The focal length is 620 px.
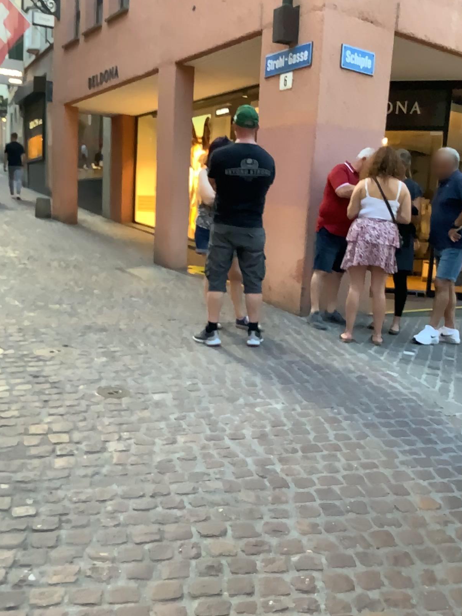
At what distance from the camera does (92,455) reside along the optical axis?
2.77 m

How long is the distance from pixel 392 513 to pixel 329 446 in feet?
2.08

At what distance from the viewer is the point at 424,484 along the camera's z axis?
262 centimetres

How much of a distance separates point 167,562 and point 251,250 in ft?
9.81

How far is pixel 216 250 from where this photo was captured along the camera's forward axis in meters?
4.68

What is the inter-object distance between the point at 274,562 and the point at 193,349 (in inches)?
104

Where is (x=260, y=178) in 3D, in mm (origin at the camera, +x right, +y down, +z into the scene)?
(210, -940, 4499)

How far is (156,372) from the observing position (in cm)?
402

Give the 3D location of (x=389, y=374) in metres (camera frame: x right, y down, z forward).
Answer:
(1.08, 0.45, 4.18)

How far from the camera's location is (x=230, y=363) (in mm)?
4298

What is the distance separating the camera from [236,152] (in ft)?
14.9

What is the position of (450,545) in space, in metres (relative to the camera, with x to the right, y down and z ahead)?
(0.78, 0.84, 2.17)

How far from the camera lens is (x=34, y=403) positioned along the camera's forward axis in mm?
3330

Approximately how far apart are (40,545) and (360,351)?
316cm

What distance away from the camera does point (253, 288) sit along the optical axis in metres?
4.77

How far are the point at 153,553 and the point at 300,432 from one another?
126cm

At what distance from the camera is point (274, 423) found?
10.7 ft

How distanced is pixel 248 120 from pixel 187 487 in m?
2.96
